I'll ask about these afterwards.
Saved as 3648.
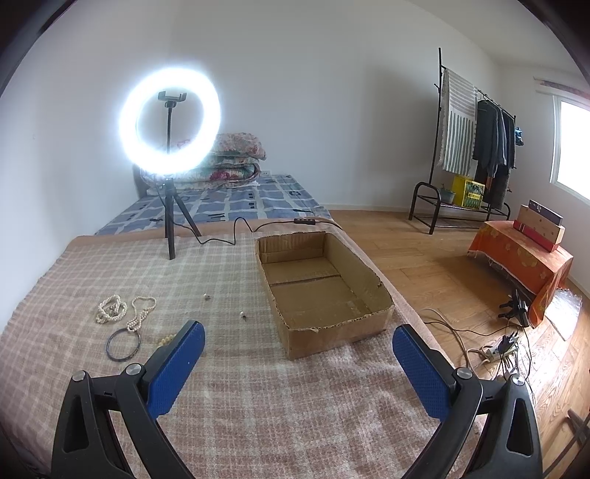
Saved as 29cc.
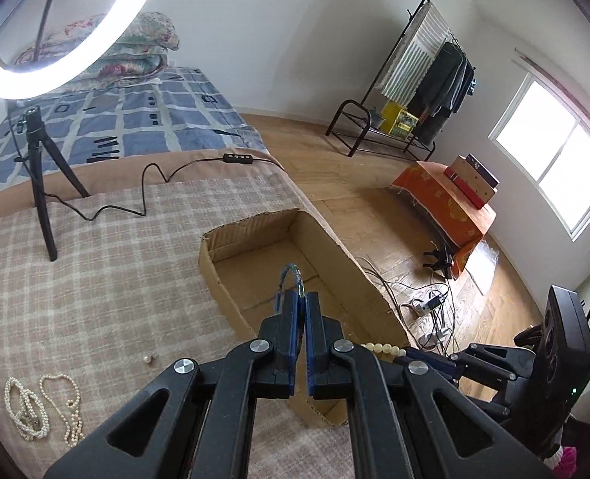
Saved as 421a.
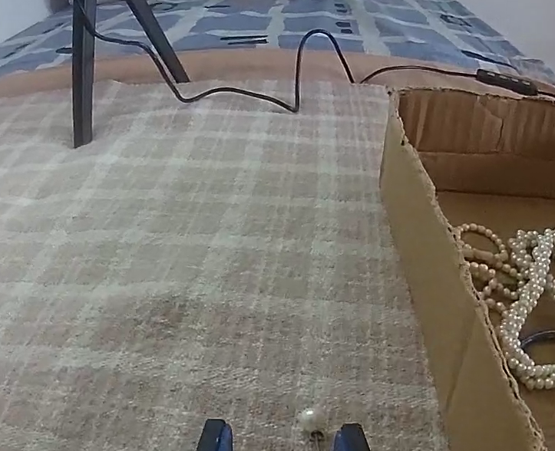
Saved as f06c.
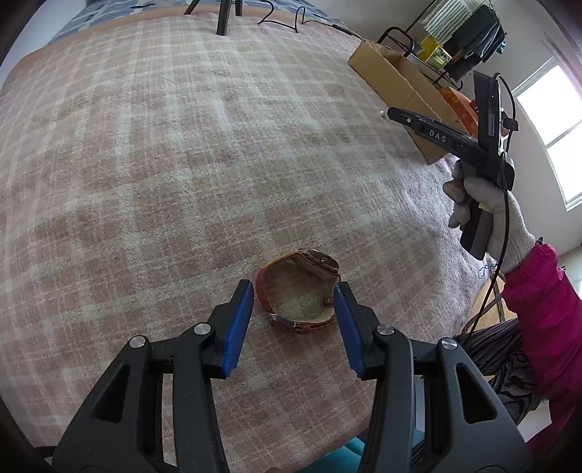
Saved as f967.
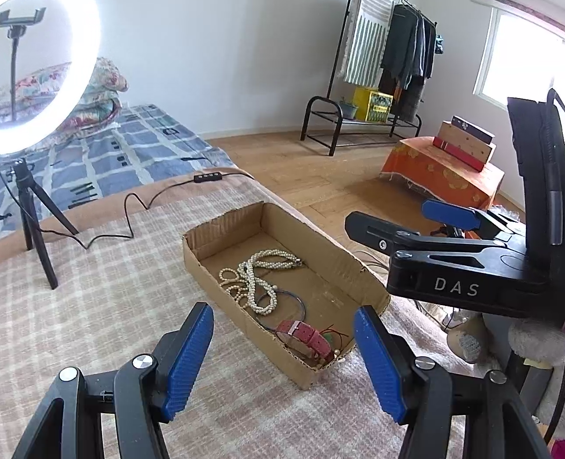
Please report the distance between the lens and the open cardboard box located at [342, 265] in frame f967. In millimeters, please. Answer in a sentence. Seen from the camera, the open cardboard box located at [342, 265] in frame f967 lies at a depth of 397 millimetres.
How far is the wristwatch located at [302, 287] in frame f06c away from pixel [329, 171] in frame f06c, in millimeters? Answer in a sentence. Pixel [329, 171] in frame f06c lies at a distance from the wristwatch located at [302, 287] in frame f06c of about 112 millimetres.
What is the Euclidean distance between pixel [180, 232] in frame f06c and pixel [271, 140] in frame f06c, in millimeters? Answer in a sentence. Pixel [180, 232] in frame f06c and pixel [271, 140] in frame f06c are 115 millimetres apart.
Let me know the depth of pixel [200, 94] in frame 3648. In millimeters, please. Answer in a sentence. Pixel [200, 94] in frame 3648 lies at roughly 379 millimetres from the camera.
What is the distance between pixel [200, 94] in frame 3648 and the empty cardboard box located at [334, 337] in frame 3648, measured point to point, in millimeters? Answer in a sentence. Taking depth into account, pixel [200, 94] in frame 3648 and the empty cardboard box located at [334, 337] in frame 3648 are 550 millimetres apart.
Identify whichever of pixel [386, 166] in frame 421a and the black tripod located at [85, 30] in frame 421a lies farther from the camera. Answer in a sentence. Comparing the black tripod located at [85, 30] in frame 421a and pixel [386, 166] in frame 421a, the more distant object is the black tripod located at [85, 30] in frame 421a.
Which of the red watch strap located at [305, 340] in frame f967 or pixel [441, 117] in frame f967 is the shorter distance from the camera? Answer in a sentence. Of the red watch strap located at [305, 340] in frame f967 and pixel [441, 117] in frame f967, the lower depth value goes to the red watch strap located at [305, 340] in frame f967.
